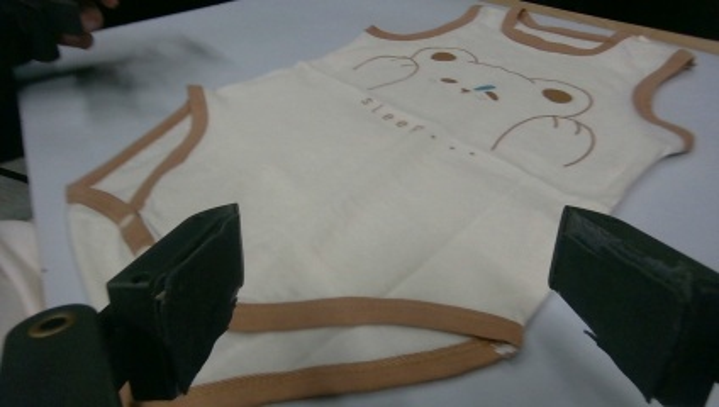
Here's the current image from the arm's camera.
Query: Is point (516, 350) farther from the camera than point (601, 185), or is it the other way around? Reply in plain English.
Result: In terms of distance to the camera, between point (516, 350) and point (601, 185) the larger belongs to point (601, 185).
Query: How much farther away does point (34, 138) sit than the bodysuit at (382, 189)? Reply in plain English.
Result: Along the viewing axis, point (34, 138) lies beyond the bodysuit at (382, 189) by 2.8 inches.
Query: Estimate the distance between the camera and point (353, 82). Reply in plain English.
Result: Measured from the camera, point (353, 82) is 12.3 inches away.
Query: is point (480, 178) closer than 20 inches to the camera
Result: yes
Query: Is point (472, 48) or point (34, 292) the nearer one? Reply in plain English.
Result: Point (472, 48) and point (34, 292) differ in depth, and the closer of them is point (34, 292).
